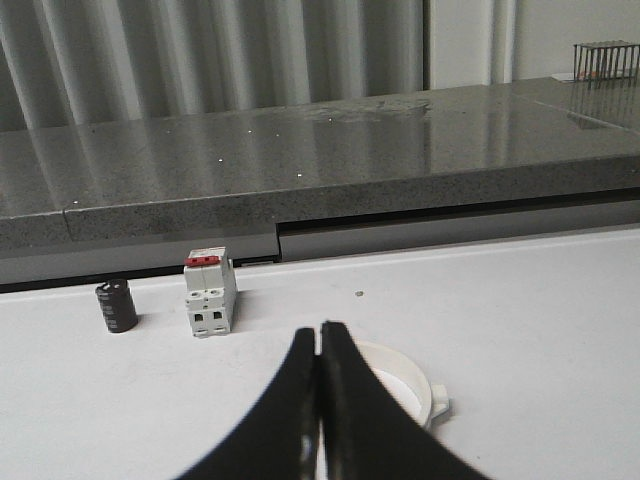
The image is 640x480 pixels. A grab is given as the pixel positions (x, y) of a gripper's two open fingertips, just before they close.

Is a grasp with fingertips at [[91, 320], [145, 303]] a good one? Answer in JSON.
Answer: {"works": true}

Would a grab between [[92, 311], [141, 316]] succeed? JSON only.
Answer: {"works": true}

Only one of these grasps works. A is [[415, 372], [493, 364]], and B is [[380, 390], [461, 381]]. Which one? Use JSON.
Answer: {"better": "B", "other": "finger_hits_object"}

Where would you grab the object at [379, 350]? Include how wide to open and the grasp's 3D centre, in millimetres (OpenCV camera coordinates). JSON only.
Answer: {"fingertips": [[396, 389], [429, 376]], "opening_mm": 30, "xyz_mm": [74, 120, 383]}

